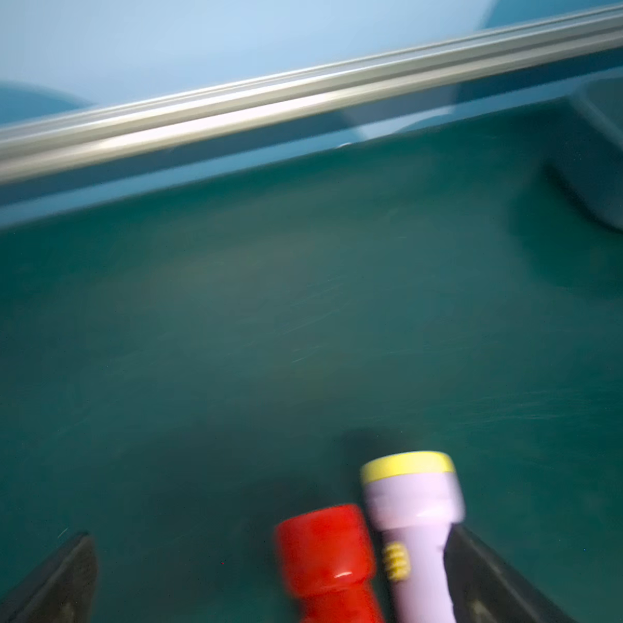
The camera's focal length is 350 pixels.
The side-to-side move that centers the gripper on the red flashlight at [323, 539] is 1.0 in right.
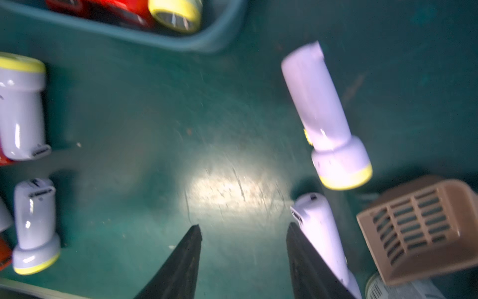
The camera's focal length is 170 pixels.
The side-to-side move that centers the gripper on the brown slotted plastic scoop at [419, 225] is 7.6 in right.
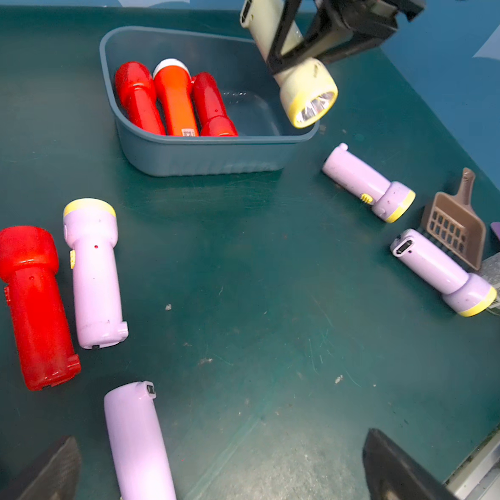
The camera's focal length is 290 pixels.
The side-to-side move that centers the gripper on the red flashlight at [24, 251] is 5.8 in left.
